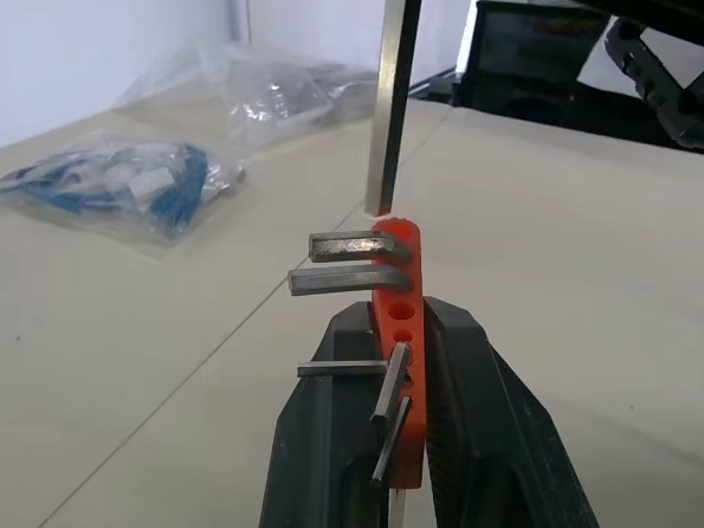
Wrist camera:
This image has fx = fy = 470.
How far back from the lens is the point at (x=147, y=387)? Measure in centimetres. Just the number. 26.5
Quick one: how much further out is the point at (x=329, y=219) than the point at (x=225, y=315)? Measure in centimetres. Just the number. 10.8
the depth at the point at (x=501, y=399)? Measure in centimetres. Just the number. 6.4
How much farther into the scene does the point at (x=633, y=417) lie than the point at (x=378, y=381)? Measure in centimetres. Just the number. 18.7
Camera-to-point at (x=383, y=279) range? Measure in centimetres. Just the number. 7.8
